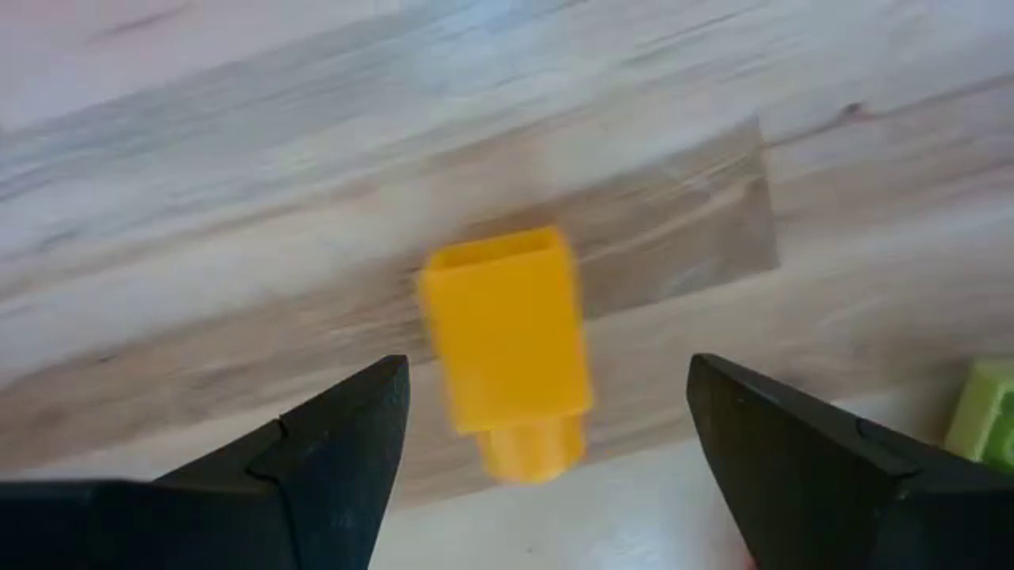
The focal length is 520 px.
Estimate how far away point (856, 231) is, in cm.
13.5
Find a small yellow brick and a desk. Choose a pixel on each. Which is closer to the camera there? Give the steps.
Small yellow brick: at (507, 357), depth ≈ 10.9 cm
Desk: at (238, 189), depth ≈ 13.0 cm
Depths: 10.9 < 13.0
Closer to the camera: small yellow brick
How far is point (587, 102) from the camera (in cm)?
12.6
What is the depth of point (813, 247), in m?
0.136
